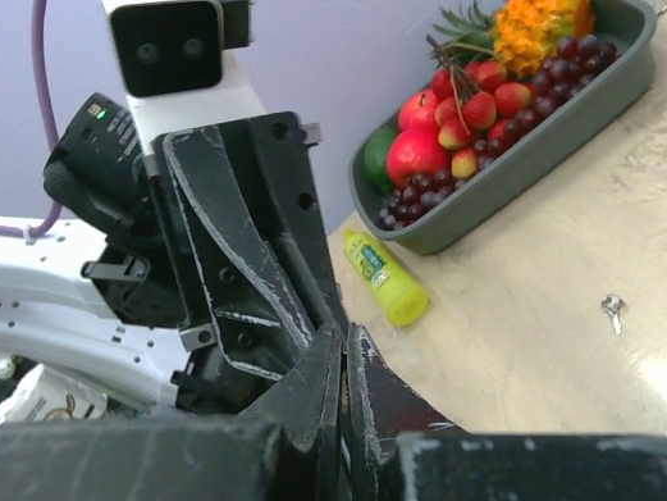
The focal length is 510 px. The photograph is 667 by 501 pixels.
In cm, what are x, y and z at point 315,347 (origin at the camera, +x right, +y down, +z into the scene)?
(-0.4, 2.3, 11.9)

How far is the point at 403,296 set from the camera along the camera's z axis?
20.11 inches

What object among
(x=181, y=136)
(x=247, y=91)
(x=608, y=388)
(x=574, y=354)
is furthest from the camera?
(x=574, y=354)

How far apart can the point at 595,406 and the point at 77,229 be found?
0.390 metres

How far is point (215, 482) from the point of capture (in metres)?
0.031

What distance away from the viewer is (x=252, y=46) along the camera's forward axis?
2.135 feet

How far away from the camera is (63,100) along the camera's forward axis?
2.029ft

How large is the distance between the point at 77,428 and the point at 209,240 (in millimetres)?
179

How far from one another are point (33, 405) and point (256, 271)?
0.711 m

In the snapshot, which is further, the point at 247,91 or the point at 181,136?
the point at 247,91

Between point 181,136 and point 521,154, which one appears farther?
point 521,154

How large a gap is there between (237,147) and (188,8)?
0.179ft

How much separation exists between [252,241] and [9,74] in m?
0.563

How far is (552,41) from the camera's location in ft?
1.768

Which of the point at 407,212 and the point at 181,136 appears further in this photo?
the point at 407,212

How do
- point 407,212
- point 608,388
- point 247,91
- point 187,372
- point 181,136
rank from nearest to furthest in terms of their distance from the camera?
1. point 181,136
2. point 247,91
3. point 608,388
4. point 187,372
5. point 407,212

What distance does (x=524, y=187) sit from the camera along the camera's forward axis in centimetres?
51.9

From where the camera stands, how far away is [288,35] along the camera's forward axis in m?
0.654

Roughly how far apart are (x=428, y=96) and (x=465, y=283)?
269 mm

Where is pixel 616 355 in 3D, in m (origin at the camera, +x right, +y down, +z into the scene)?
(0.208, 0.077, 0.358)

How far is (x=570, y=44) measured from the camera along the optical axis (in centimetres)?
50.2

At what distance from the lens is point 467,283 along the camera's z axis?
1.655 ft

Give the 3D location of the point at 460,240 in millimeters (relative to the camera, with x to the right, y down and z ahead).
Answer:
(139, -11, 551)
